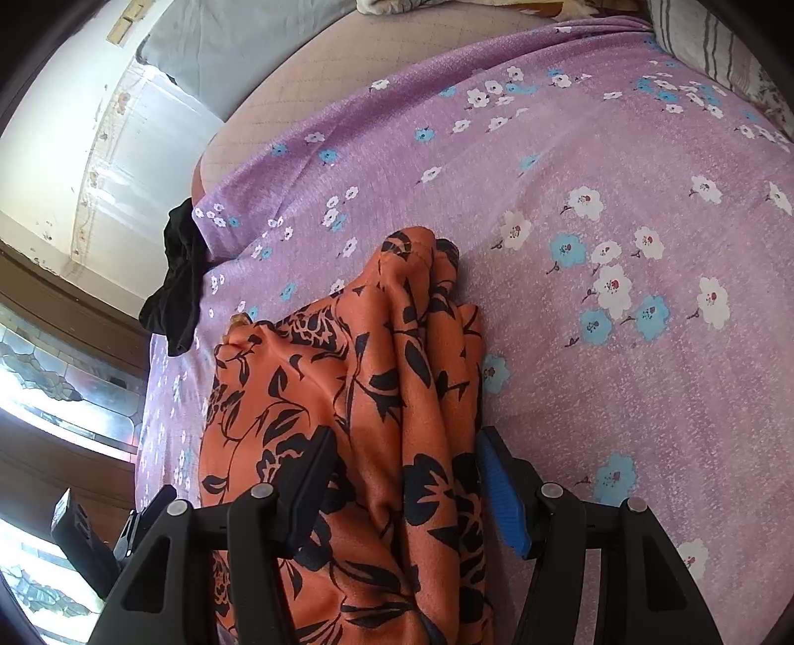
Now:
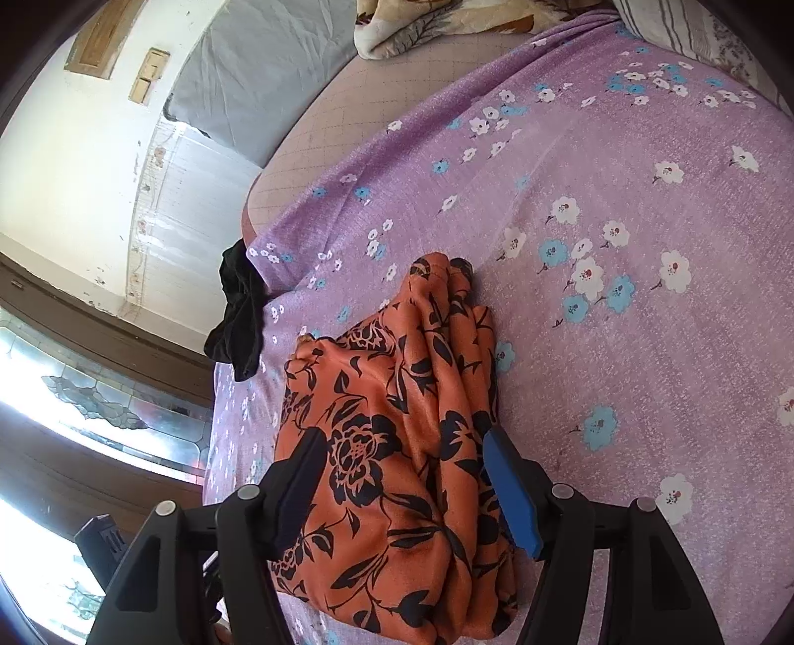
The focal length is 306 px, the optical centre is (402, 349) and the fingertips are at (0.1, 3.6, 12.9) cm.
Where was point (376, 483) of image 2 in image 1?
[323, 544]
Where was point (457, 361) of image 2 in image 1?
[437, 380]
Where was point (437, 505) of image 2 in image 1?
[406, 576]
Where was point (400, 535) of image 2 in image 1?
[359, 612]
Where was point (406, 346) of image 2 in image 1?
[367, 349]
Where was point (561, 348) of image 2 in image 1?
[574, 375]
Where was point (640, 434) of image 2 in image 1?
[663, 493]
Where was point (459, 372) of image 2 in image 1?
[438, 396]
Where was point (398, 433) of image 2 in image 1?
[349, 474]
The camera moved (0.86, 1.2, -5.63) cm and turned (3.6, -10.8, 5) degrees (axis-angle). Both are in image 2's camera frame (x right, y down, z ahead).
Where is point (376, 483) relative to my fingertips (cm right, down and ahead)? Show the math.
Same point in image 1: (323, 544)
Lens distortion: too large to triangulate
Depth by eye ≈ 15.5 cm
Right of the camera ≈ -1.4 cm
Down from the camera ≈ 7.3 cm
From the fingertips = (right, down, depth) - fingertips = (-1.4, 7.3, 15.5) - (0.1, 3.6, 12.9) = (-1.5, 3.7, 2.6) cm
Between the fingers? no
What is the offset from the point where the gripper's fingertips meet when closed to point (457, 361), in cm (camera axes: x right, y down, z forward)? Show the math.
Same point in image 1: (437, 380)
Lens distortion: small
With the camera's turn undone = (437, 380) rotated by (-3.6, 10.8, -5) degrees = (502, 395)
Shift in x = 502 - 457 = 45 px
Pixels from centre = 502 - 402 = 100 px
Depth = (focal length × move right - pixels from centre × move ahead) / shift = (306 × 0.86 - 100 × (-5.63)) / 45 = (263.16 - (-563)) / 45 = 826.16 / 45 = 18.4 cm
Right of the camera = (x - centre x) × depth / focal length = (457 - 402) × 18.4 / 306 = 3.3 cm
Down from the camera = (y - centre y) × depth / focal length = (361 - 349) × 18.4 / 306 = 0.7 cm
From the fingertips = (right, down, depth) - fingertips = (3.3, 0.7, 18.4) - (0.1, 3.6, 12.9) = (3.2, -2.9, 5.5) cm
Between the fingers? no
